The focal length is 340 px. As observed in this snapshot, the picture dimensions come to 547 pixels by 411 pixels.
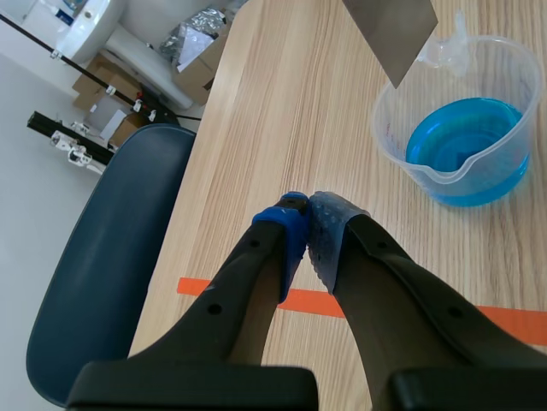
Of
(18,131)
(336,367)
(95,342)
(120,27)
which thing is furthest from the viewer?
(120,27)

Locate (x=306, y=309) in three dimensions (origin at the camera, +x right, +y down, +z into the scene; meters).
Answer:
(0.027, 0.088, 0.301)

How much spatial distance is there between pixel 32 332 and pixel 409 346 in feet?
1.787

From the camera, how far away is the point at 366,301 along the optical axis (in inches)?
3.62

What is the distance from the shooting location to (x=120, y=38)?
6.445ft

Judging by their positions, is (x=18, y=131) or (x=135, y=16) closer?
(x=18, y=131)

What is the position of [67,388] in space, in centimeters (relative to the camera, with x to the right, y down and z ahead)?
(-27.6, 23.4, 44.1)

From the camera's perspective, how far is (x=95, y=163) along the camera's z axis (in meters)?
1.589

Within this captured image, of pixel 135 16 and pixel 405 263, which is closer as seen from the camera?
pixel 405 263

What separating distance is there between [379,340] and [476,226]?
20.0cm

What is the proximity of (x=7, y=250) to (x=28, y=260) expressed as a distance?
3.41 inches

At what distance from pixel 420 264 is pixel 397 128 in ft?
0.344

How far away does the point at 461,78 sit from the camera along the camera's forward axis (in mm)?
234

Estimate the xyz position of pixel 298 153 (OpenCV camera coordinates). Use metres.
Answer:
(0.026, -0.067, 0.388)

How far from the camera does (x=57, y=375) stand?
44.2 centimetres

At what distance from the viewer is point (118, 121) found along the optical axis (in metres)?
2.023

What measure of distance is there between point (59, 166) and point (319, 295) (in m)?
1.904

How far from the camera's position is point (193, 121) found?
210.6 cm

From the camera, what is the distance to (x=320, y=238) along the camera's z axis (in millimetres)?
118

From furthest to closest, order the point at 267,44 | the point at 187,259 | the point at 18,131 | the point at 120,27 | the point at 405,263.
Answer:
the point at 120,27 > the point at 18,131 > the point at 267,44 > the point at 187,259 > the point at 405,263

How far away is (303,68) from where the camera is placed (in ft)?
1.465

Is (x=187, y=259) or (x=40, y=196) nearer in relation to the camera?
(x=187, y=259)

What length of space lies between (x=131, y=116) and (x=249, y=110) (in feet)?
5.742
